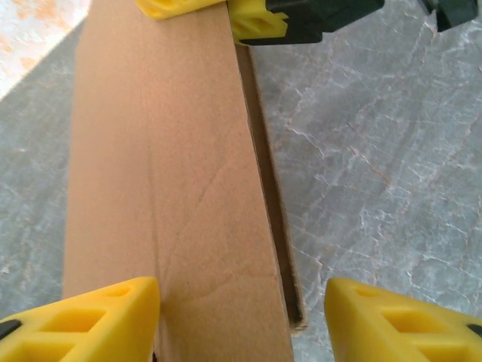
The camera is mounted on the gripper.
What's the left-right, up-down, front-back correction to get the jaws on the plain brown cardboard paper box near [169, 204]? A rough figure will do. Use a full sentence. Head 26 millimeters to the left, 19 millimeters up and 22 millimeters forward.
